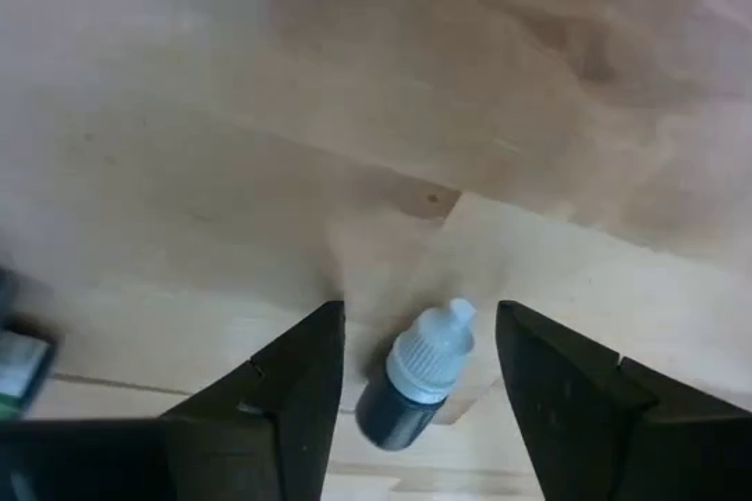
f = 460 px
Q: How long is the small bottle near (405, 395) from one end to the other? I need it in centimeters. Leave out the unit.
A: 4.5
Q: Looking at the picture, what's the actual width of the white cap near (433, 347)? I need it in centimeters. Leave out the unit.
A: 1.6
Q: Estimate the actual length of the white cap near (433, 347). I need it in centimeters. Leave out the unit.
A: 2.7
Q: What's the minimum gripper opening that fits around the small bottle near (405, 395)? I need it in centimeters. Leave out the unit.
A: 1.7
